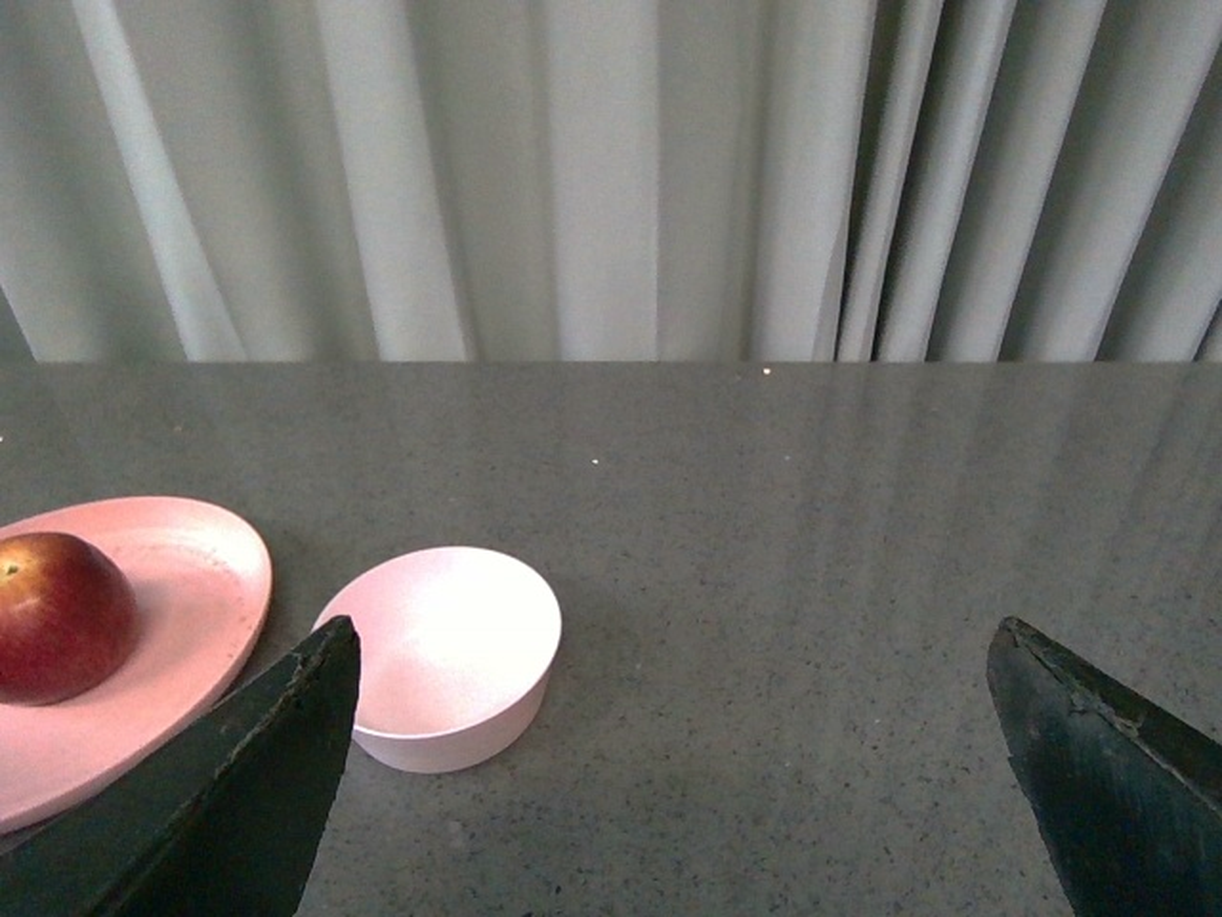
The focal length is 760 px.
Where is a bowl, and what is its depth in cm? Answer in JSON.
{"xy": [455, 625], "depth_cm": 41.7}
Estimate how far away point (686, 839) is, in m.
0.325
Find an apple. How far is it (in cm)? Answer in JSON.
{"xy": [69, 621], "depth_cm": 35.9}
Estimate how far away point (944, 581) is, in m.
0.459
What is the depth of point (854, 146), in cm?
58.2
